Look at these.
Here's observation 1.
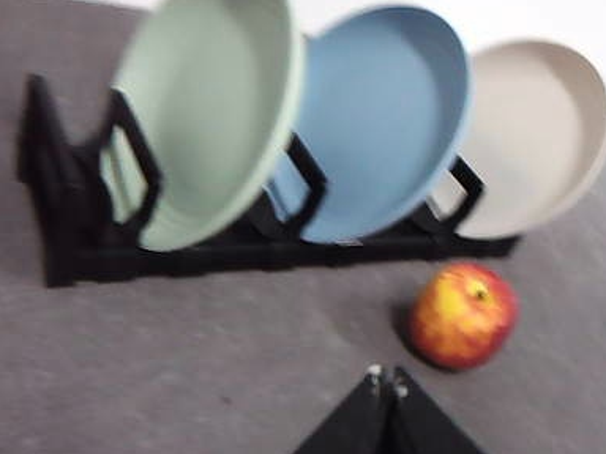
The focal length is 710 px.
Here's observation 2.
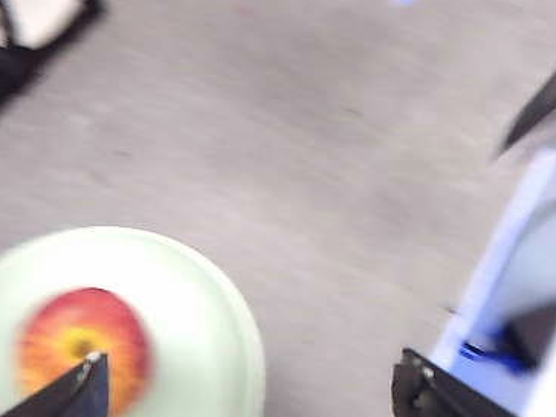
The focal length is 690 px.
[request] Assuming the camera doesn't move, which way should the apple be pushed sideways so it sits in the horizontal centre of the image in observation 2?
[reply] right
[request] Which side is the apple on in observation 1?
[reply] right
